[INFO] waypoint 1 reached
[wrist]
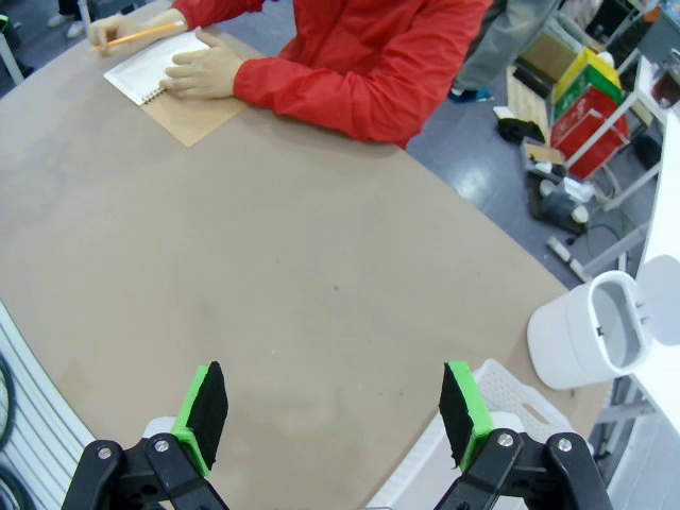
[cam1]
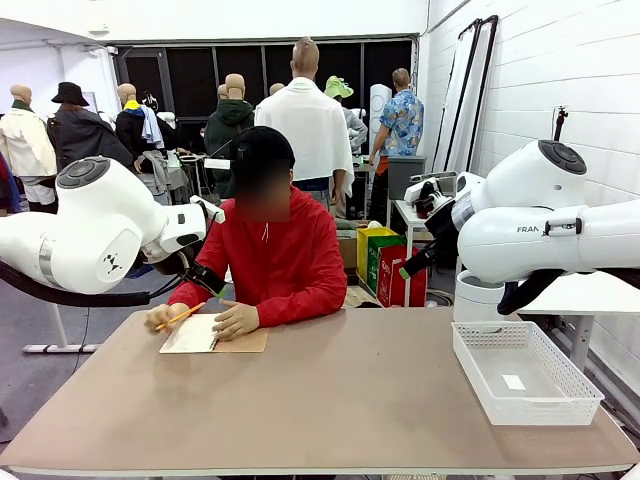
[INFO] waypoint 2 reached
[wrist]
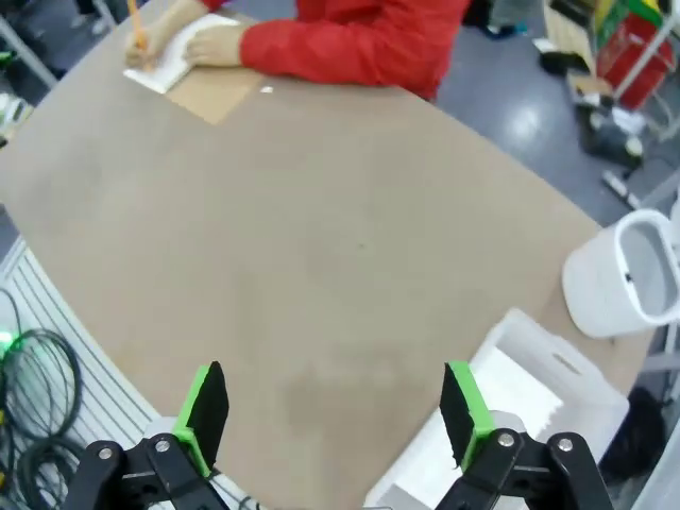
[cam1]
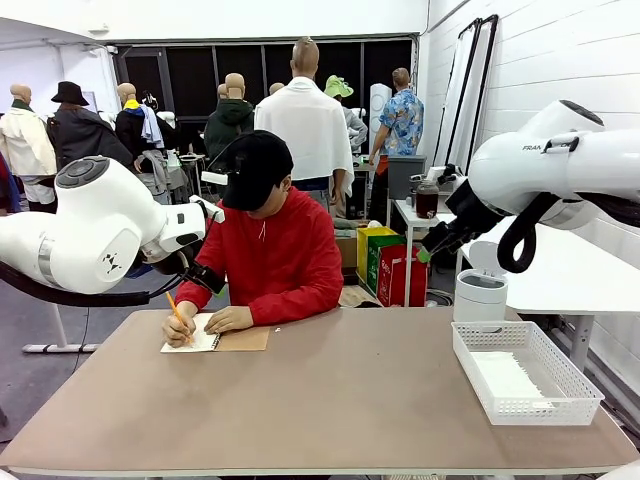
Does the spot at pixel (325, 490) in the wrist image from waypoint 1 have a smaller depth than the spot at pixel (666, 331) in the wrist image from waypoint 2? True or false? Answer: True
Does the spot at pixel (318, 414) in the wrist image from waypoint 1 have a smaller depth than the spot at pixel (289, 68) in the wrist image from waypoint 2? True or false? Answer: True
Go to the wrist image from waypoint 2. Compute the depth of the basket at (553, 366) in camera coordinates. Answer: 41.6 centimetres
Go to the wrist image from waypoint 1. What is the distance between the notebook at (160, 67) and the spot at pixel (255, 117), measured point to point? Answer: 22.7 centimetres
